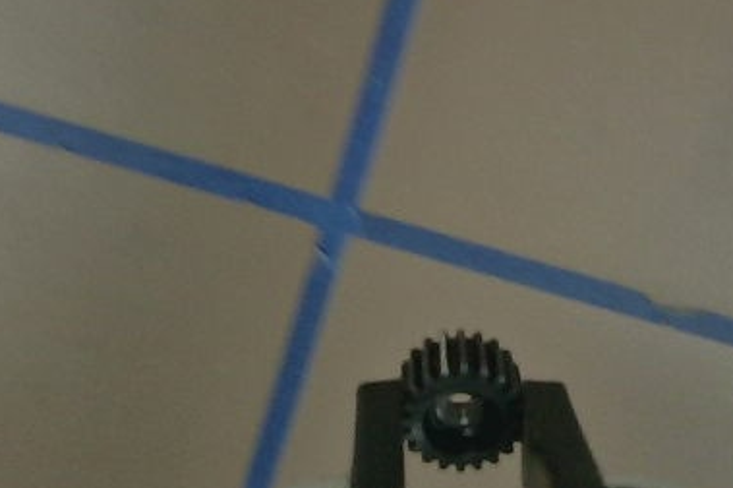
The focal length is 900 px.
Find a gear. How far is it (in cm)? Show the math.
Pixel: (461, 380)
Edge pixels: (460, 332), (465, 467)
Size in pixels = √((465 − 460)² + (467 − 332)²) = 135 px
True size ≈ 2.3 cm
Depth = focal length × true size / size in pixels = 900 × 2.3 / 135 = 15.3 cm
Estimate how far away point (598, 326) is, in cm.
30.7
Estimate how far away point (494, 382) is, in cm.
15.3
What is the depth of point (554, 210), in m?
0.29
